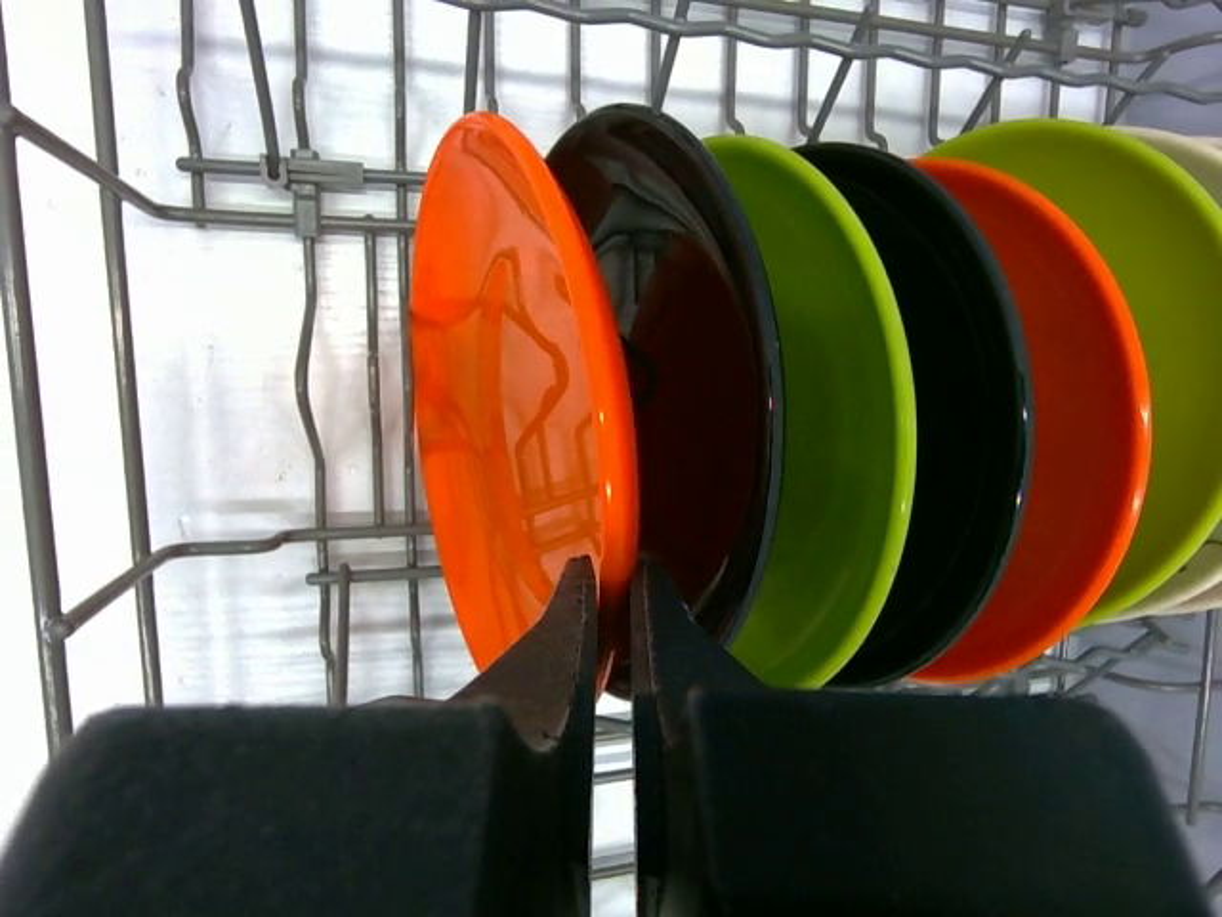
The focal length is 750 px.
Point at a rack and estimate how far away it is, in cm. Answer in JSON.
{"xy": [898, 75], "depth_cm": 28.7}
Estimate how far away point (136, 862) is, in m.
0.03
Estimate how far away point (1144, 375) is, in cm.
15.7
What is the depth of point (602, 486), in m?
0.13
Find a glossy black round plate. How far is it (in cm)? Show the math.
Position in the image: (655, 205)
Edges: (629, 105), (750, 603)
Apparent size = √((750 - 629)² + (603 - 105)²) = 512 px
Actual size ≈ 10.6 cm
Depth = focal length · actual size / apparent size = 750 · 10.6 / 512 = 15.5 cm
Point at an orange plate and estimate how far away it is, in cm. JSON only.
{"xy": [1089, 363], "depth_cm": 16.7}
